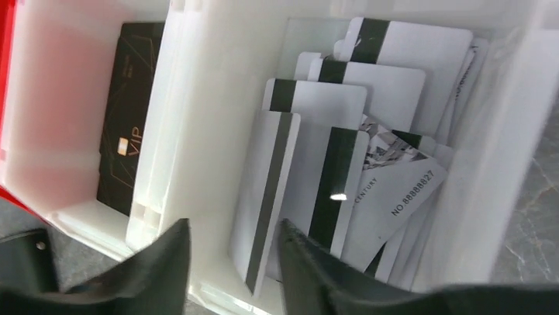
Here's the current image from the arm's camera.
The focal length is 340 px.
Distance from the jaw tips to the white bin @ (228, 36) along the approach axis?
For the fingertips to be even with the white bin @ (228, 36), the arm must advance 6.0 centimetres.
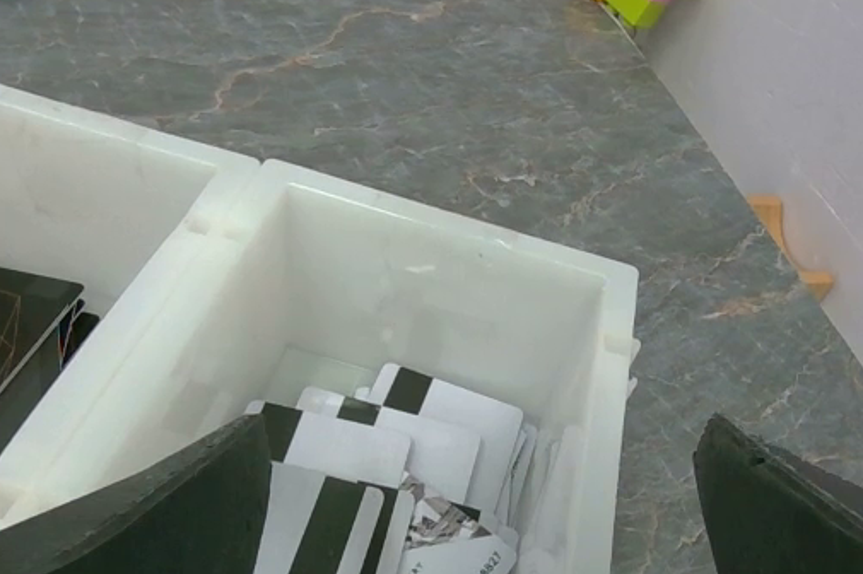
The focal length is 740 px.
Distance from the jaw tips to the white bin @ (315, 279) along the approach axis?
For the fingertips to be even with the white bin @ (315, 279), the arm must advance 9.1 centimetres.
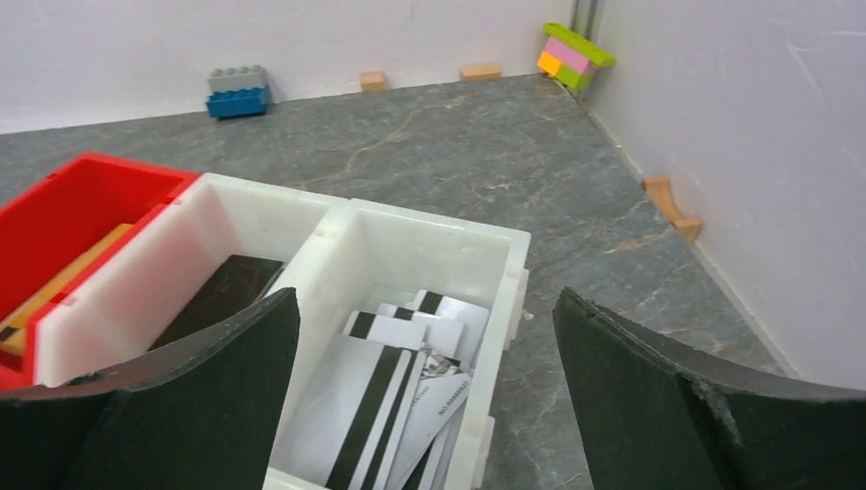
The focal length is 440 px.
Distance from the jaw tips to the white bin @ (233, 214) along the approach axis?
For the fingertips to be even with the white bin @ (233, 214), the arm must advance 14.6 centimetres.
